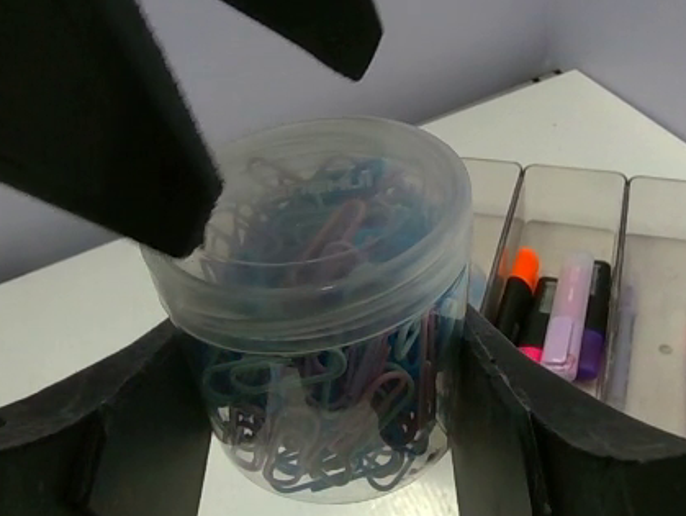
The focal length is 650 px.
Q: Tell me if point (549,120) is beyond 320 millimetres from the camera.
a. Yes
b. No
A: a.
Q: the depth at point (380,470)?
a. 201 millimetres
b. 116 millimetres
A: b.
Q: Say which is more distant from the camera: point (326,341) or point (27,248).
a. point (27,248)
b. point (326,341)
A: a.
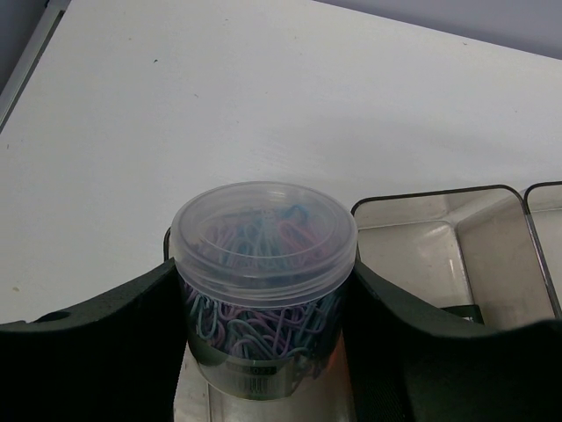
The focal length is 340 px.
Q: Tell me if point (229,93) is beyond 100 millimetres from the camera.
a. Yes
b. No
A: a.
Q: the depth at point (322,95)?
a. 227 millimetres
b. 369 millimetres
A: a.
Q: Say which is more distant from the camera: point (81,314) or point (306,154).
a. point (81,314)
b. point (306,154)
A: b.
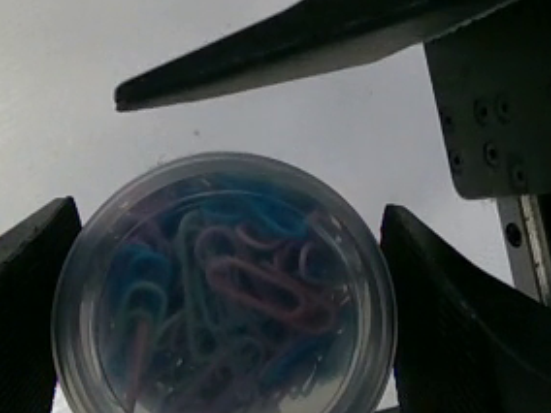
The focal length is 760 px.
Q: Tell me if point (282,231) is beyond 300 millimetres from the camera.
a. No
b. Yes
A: a.
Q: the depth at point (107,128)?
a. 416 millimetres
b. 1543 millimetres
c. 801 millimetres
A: a.
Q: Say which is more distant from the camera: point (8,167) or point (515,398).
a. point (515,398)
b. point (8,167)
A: b.
